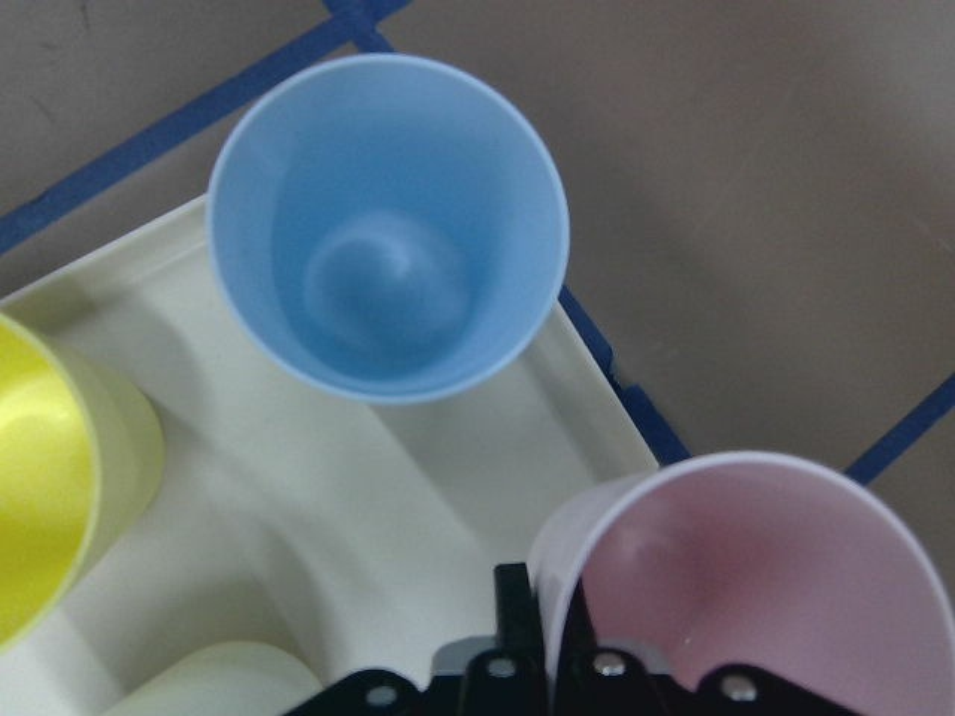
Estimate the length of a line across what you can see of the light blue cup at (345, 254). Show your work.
Actual size ≈ 7.6 cm
Edge pixels: (240, 320), (537, 135)
Size in the image = √((537 - 240)² + (320 - 135)²) = 350 px
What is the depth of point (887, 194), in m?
0.267
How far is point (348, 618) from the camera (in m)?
0.221
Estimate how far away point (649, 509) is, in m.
0.207
